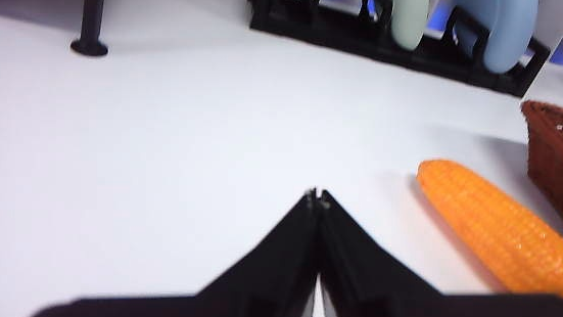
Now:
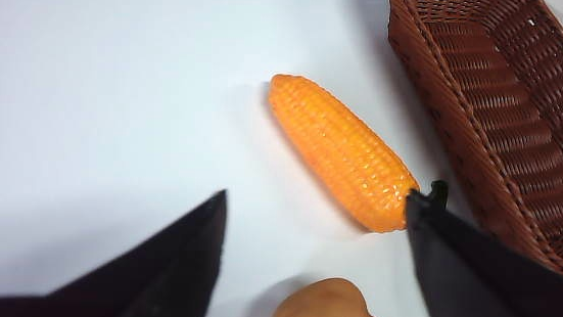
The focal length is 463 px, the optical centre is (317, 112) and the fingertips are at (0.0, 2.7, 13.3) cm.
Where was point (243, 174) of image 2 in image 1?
[390, 229]
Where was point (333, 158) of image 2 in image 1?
[484, 221]
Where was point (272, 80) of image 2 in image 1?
[419, 165]
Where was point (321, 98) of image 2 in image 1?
[469, 172]
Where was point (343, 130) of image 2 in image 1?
[494, 196]
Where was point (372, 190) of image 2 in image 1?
[529, 250]
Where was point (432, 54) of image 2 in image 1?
out of view
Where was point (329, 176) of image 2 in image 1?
[479, 240]
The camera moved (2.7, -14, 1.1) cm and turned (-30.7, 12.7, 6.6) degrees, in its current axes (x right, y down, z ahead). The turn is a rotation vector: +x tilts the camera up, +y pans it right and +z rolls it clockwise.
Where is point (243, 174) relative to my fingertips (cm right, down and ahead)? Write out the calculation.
Same point in image 1: (390, 229)
Lens distortion: small
With the camera's turn undone = (390, 229) rotated by (30.7, -12.7, -6.6) degrees = (283, -29)
Disparity in y = -29 - 174 = -203 px
Pixels from centre = -29 - 112 = -141 px
Depth = (focal length · move down - pixels from centre · move ahead) / disparity = (463 · (-14) - (-141) · 1.1) / (-203) = (-6482 - (-155.1)) / (-203) = -6326.9 / (-203) = 31.2 cm
Right of the camera = (x - centre x) · depth / focal length = (243 - 317) · 31.2 / 463 = -5.0 cm
Down from the camera = (y - centre y) · depth / focal length = (174 - 112) · 31.2 / 463 = 4.2 cm
From the fingertips = (right, down, depth) - fingertips = (-5.0, 4.2, 31.2) - (0.0, 2.7, 13.3) = (-5.0, 1.5, 17.9) cm
Between the fingers? no
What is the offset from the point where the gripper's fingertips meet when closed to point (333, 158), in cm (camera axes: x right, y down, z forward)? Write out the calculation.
Same point in image 1: (484, 221)
Lens distortion: small
With the camera's turn undone = (484, 221) rotated by (30.7, -12.7, -6.6) degrees = (373, -47)
Disparity in y = -47 - 158 = -205 px
Pixels from centre = -47 - 112 = -159 px
Depth = (focal length · move down - pixels from centre · move ahead) / disparity = (463 · (-14) - (-159) · 1.1) / (-205) = (-6482 - (-174.9)) / (-205) = -6307.1 / (-205) = 30.8 cm
Right of the camera = (x - centre x) · depth / focal length = (333 - 317) · 30.8 / 463 = 1.1 cm
Down from the camera = (y - centre y) · depth / focal length = (158 - 112) · 30.8 / 463 = 3.1 cm
From the fingertips = (right, down, depth) - fingertips = (1.1, 3.1, 30.8) - (0.0, 2.7, 13.3) = (1.1, 0.4, 17.5) cm
Between the fingers? no
